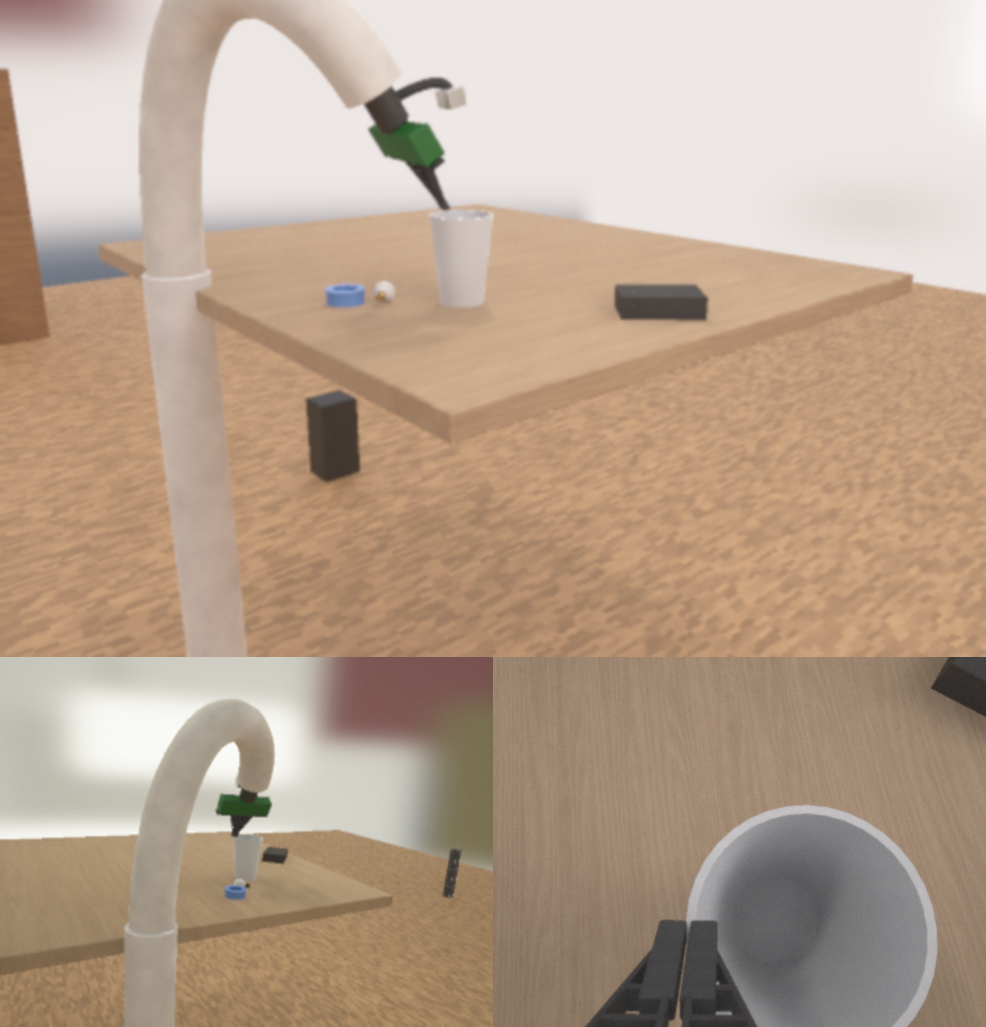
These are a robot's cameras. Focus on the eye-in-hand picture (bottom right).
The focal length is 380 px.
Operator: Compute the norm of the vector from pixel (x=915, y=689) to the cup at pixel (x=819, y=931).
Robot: ~7.2 inches
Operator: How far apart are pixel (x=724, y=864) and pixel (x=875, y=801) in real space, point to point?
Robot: ~5.8 inches
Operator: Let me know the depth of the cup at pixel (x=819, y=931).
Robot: ~8.8 inches
